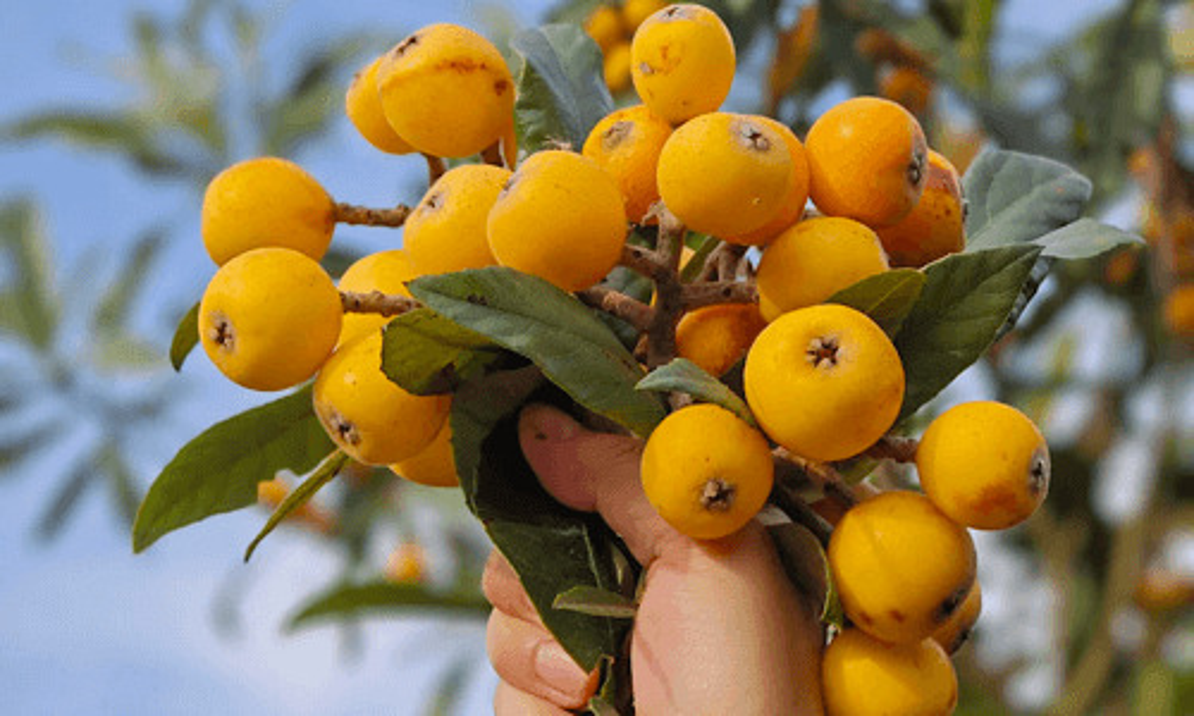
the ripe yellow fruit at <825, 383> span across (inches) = 1.4
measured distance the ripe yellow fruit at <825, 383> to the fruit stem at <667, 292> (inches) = 2.4
